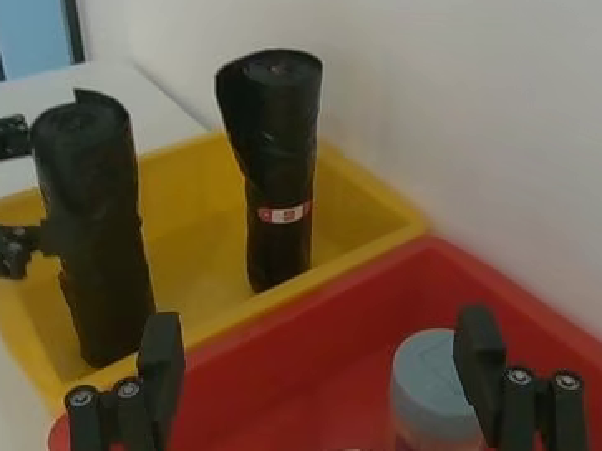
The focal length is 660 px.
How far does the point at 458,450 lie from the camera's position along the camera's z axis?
291mm

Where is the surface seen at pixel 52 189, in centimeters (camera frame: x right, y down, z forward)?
(-11.7, -1.7, 30.4)

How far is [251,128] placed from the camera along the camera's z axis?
1.107ft

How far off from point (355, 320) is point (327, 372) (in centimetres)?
3.7

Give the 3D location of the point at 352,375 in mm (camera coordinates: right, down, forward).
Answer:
(30, 89, 394)

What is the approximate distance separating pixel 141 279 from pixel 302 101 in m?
0.131

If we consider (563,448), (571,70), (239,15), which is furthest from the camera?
(239,15)

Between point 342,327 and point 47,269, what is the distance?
21.1cm

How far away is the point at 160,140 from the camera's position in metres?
0.589

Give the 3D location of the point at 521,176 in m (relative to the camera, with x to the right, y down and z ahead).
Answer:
(0.115, -0.026, 0.343)

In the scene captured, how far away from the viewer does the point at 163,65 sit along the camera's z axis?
0.661 metres

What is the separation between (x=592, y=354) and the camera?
32.4 cm

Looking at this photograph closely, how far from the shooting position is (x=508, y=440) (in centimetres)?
13.8

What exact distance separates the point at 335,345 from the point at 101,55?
1.909ft

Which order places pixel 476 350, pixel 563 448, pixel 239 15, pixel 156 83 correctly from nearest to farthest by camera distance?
pixel 563 448
pixel 476 350
pixel 239 15
pixel 156 83

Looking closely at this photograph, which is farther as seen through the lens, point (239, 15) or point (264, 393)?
point (239, 15)

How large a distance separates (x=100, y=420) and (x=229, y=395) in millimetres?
206

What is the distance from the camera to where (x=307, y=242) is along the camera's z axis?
1.369 feet

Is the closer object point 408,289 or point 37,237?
point 37,237

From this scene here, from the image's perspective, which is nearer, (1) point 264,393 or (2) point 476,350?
(2) point 476,350

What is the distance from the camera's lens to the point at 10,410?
14.58 inches

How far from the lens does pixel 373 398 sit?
382mm
